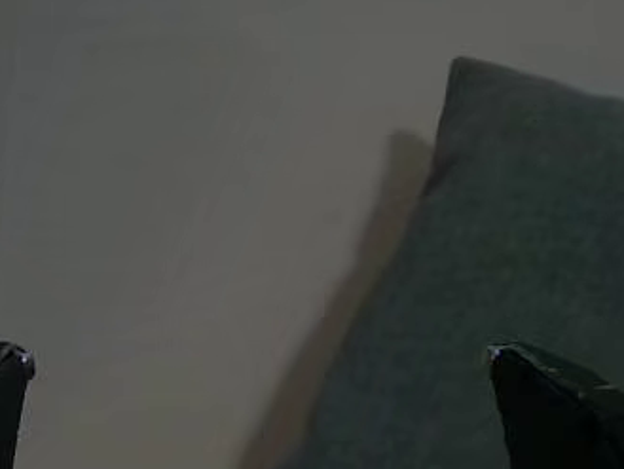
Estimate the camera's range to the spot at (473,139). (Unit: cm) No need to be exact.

Looks like 36 cm.

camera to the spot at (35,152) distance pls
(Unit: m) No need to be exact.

0.53 m from the camera.

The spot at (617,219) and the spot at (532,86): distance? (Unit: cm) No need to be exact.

Roughly 10 cm in a straight line.

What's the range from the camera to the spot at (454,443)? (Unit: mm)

The depth is 253 mm.

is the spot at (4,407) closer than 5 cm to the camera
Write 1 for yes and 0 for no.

0

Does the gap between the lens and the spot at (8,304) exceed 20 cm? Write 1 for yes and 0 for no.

1

